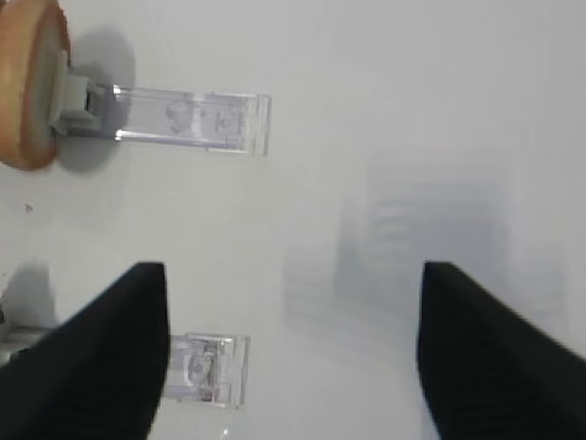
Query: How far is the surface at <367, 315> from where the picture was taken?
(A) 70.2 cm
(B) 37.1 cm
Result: B
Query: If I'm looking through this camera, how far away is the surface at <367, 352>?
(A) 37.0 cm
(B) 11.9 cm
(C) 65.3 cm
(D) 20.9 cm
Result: A
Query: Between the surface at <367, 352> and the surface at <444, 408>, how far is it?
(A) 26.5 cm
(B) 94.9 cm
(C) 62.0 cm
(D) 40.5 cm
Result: A
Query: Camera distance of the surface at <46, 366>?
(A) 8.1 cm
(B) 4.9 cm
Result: A
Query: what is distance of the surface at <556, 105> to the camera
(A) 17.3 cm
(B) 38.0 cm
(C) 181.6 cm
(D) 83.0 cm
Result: B
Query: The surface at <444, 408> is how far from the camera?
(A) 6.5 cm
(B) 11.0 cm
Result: B
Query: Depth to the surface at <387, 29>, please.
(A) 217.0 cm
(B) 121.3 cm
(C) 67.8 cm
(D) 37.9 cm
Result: D
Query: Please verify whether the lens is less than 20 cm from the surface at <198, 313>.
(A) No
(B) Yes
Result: A
